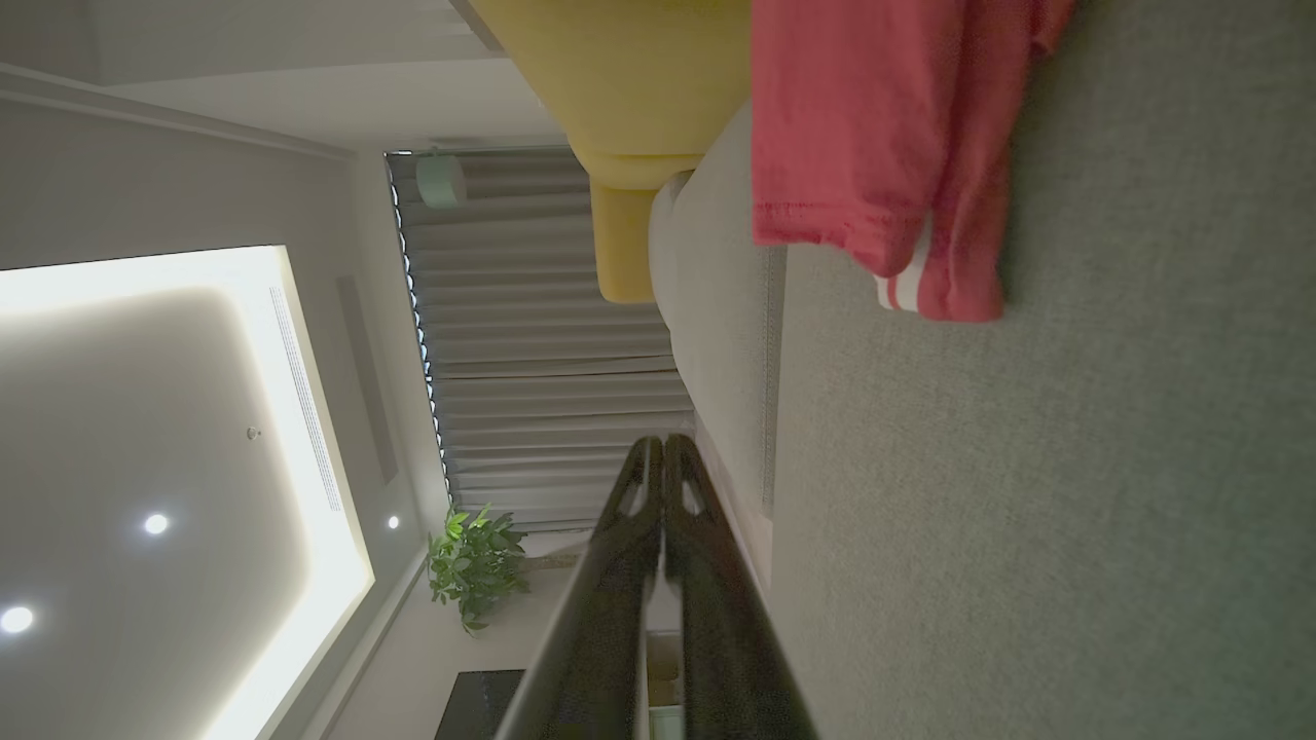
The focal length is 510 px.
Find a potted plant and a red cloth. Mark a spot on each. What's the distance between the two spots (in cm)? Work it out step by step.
Potted plant: at (477, 556), depth ≈ 334.1 cm
Red cloth: at (888, 75), depth ≈ 13.5 cm
Offset across the image ≈ 164.9 cm
Depth offset = 334.1 − 13.5 = 320.6 cm
Distance = √(offset across the image² + depth offset²) = √(164.9² + 320.6²) = 360.5 cm
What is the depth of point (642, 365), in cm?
387.3
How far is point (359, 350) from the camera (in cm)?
337.9
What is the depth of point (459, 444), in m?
4.029
